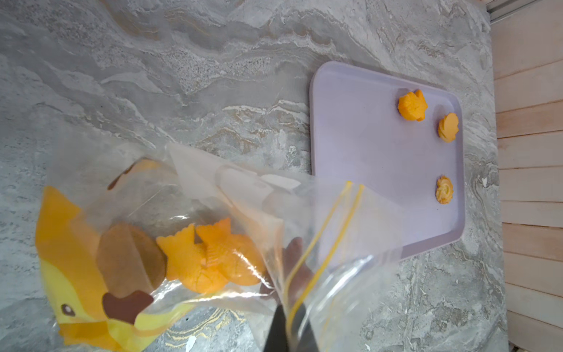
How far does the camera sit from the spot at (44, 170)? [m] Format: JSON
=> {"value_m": 0.158}
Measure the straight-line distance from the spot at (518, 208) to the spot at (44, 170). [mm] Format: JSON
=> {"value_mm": 775}
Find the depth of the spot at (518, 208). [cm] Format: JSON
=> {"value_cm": 52.7}
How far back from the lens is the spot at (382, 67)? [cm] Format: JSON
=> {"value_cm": 31.4}
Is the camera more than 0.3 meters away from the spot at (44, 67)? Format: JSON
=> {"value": false}
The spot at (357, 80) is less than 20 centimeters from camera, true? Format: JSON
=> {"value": false}
